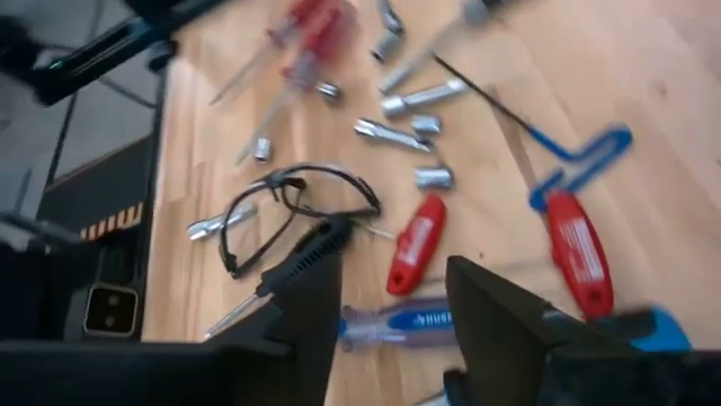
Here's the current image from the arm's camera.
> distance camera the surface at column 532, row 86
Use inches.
roughly 11.0 inches
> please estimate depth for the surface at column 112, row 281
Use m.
roughly 0.353 meters
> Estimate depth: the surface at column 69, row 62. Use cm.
roughly 59.2 centimeters
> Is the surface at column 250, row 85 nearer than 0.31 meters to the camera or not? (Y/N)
N
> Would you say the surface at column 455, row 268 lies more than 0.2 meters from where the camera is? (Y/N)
N
